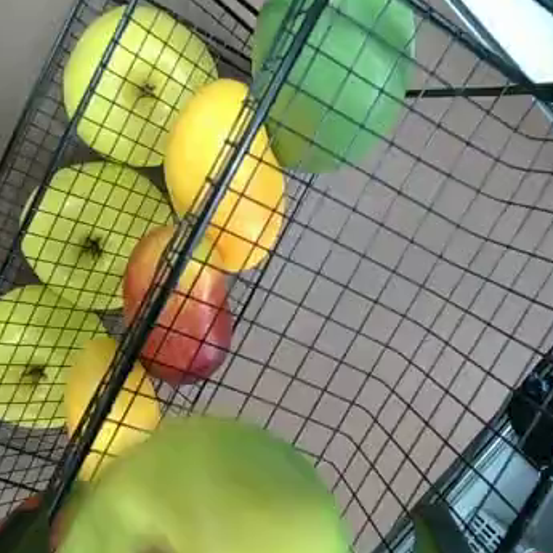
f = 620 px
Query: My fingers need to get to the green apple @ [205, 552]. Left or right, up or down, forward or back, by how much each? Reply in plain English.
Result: 0.3 inches to the left, 0.2 inches down and 0.5 inches back in the hand's frame.
